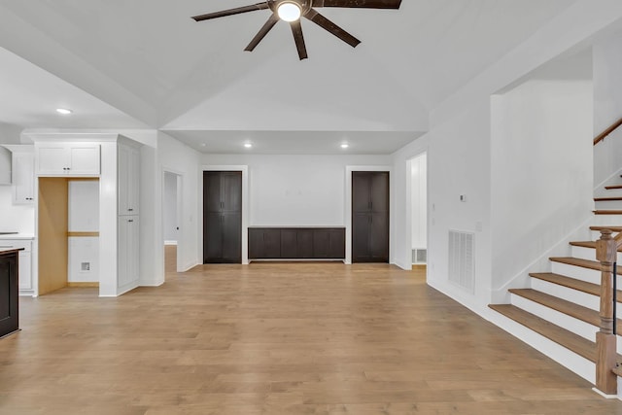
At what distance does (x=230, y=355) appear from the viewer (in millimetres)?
2902

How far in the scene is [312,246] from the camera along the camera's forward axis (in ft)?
24.9

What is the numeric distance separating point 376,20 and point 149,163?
4.20 m

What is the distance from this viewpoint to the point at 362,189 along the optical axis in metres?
7.69

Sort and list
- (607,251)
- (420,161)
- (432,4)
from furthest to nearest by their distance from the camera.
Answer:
1. (420,161)
2. (432,4)
3. (607,251)

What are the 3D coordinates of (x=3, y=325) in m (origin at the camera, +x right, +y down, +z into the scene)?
(-3.20, 1.23, 3.27)

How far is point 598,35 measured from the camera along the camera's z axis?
2492 millimetres

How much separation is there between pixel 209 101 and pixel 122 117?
131 centimetres

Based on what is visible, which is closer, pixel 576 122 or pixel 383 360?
pixel 383 360

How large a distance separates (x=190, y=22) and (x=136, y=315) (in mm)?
3651

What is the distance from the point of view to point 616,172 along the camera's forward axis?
4.60 metres

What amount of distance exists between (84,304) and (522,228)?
19.1 ft

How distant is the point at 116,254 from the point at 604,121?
7737 millimetres

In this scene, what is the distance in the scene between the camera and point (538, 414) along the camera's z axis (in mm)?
2082

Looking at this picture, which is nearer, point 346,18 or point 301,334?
point 301,334

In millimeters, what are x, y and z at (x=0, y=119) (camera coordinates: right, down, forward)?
(-4854, -1383, 4906)

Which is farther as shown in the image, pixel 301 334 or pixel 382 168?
pixel 382 168

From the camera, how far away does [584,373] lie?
98.3 inches

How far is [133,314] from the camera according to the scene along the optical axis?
400cm

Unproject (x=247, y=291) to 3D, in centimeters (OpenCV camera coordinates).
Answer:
(-104, 136, 512)

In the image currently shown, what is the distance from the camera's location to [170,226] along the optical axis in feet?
37.9

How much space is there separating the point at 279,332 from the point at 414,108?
166 inches

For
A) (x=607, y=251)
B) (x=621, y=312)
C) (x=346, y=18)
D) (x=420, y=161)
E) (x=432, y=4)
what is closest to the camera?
(x=607, y=251)
